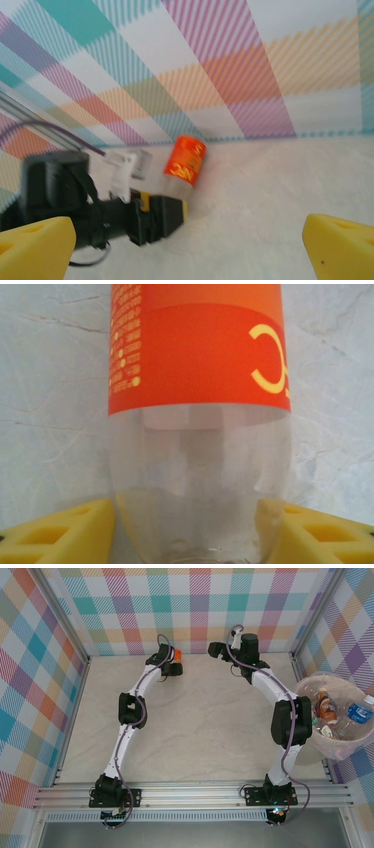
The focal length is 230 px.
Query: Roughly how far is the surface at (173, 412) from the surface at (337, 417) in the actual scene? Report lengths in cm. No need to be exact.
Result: 11
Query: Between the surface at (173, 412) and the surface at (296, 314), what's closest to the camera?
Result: surface at (173, 412)
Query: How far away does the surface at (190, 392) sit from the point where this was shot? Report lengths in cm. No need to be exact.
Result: 6
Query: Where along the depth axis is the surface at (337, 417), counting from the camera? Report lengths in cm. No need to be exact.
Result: 12
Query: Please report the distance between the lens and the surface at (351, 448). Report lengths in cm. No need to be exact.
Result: 12
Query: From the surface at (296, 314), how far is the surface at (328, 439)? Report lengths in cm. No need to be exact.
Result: 7
